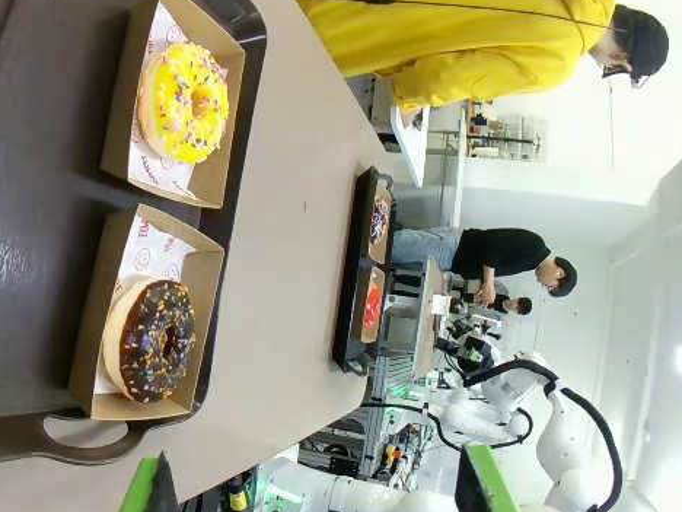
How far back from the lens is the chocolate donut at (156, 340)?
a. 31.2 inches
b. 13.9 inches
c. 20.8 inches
b.

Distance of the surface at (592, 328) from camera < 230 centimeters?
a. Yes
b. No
b.

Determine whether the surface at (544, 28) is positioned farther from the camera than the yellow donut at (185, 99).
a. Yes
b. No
a.

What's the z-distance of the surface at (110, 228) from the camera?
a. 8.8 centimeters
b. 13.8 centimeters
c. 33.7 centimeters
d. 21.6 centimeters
c.

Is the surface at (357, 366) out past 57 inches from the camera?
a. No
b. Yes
a.

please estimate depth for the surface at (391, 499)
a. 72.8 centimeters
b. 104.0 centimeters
b.

